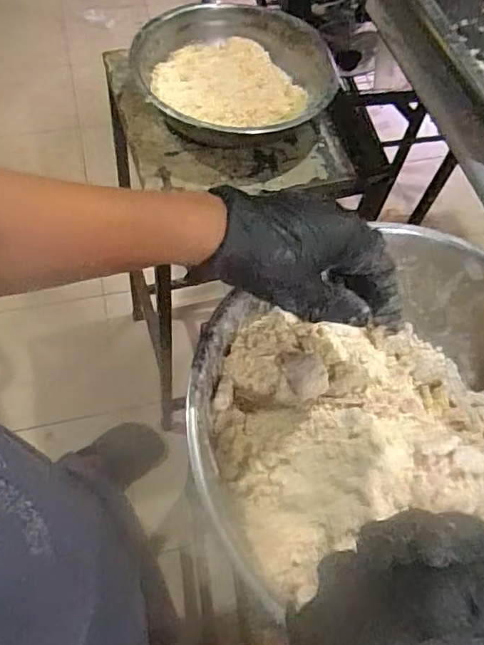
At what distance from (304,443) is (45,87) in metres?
1.89

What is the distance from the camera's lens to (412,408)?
427 mm

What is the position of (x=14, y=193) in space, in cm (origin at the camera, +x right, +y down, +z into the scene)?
(-13.3, -7.8, 31.8)

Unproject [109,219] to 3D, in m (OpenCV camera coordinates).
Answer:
(-0.077, -0.063, 0.317)

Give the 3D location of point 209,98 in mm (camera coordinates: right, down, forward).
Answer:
(-41, -283, 664)

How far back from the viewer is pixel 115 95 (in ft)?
2.27

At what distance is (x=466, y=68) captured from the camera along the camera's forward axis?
472 mm

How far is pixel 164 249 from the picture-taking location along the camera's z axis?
12.80 inches

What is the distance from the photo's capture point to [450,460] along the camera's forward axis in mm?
394

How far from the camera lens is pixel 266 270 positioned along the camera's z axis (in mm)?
317

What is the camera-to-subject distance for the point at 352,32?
1140 mm

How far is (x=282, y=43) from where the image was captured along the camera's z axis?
27.70 inches

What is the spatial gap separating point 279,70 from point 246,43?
0.193ft

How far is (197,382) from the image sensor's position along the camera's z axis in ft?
1.29

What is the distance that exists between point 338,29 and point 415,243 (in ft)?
2.85

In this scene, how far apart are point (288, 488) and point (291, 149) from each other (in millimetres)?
423
